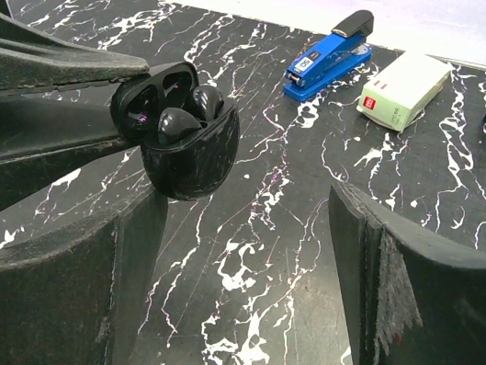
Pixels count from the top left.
Q1. Gripper fingertips — closer to the white box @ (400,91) or the tiny black earbud @ (177,123)?
A1. the tiny black earbud

Q2. Where does the blue stapler sit, left or right, with respect to the gripper?
A2. right

Q3. How much more must the gripper move forward for its fingers to be level with the blue stapler? Answer in inches.
A3. 11.4 in

